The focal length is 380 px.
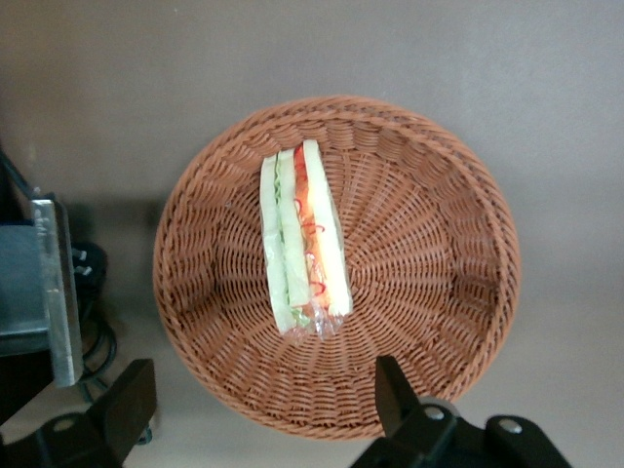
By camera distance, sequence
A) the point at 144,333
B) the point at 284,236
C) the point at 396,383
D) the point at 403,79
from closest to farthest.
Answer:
the point at 396,383, the point at 284,236, the point at 403,79, the point at 144,333

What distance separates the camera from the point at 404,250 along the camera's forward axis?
32.9cm

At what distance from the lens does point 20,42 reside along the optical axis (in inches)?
12.51

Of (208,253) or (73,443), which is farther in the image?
(208,253)

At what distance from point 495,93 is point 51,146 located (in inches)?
15.33

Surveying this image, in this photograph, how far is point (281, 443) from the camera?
1.340 feet

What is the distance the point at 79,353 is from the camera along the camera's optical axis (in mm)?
311

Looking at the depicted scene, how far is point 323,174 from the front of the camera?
0.281m

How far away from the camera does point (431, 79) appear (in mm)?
308

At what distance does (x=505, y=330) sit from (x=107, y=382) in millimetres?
394

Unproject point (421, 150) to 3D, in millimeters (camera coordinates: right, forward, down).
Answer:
(80, 281, -66)

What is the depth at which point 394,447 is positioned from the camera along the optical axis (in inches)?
3.36

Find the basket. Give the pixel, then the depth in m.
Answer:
(439, 245), 0.330 m

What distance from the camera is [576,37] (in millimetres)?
294

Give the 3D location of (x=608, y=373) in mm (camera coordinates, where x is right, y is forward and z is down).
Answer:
(286, 366, 131)

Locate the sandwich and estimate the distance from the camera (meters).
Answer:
[304,239], 0.249 meters

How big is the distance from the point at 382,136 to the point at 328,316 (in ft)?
0.472

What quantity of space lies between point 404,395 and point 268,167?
0.220 metres
